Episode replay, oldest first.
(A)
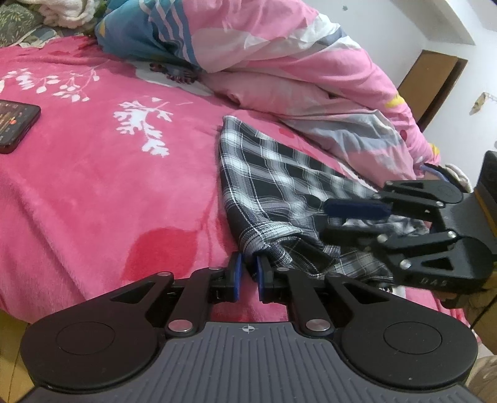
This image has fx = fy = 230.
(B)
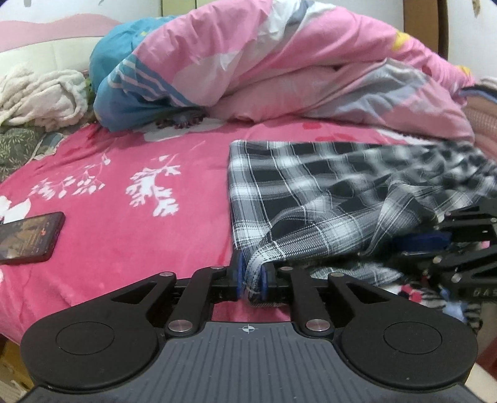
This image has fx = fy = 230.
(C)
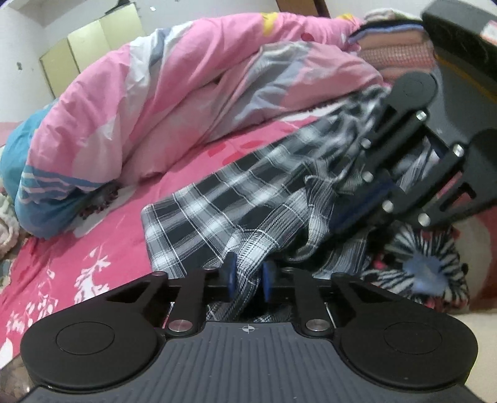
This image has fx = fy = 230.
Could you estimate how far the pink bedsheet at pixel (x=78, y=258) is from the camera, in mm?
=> 308
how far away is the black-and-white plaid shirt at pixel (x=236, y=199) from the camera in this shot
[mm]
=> 269
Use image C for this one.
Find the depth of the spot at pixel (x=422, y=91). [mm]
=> 124
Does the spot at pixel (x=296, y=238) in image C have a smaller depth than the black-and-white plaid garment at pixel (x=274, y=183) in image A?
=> yes
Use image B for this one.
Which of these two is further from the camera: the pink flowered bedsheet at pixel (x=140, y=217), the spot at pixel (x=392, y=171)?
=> spot at pixel (x=392, y=171)
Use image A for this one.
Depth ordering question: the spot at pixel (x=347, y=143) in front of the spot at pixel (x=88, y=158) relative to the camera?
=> no
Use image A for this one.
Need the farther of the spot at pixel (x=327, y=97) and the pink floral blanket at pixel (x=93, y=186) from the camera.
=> spot at pixel (x=327, y=97)
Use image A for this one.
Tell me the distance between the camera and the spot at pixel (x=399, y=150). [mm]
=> 566
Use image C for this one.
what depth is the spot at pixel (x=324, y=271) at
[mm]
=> 162
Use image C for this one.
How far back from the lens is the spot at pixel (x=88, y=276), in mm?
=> 252
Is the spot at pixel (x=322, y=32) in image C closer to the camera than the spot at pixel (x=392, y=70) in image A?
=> yes
